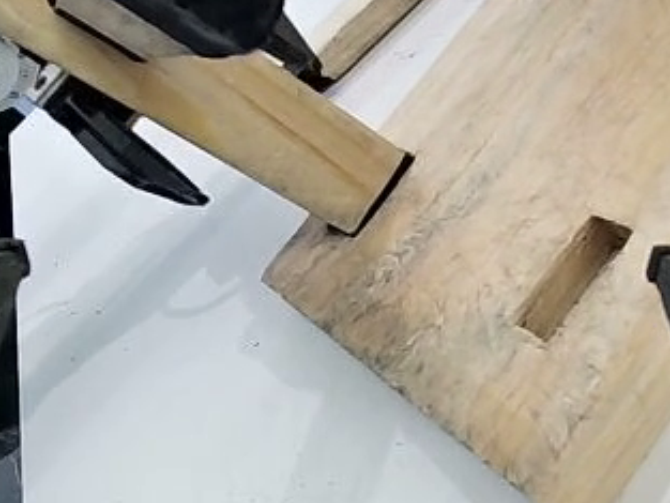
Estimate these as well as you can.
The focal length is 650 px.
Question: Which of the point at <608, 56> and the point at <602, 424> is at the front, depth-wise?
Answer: The point at <602, 424>.

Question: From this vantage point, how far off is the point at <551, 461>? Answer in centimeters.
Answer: 14.2 centimetres.

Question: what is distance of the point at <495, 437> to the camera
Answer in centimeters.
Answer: 15.4 centimetres.

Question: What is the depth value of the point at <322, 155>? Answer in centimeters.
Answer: 22.1 centimetres.

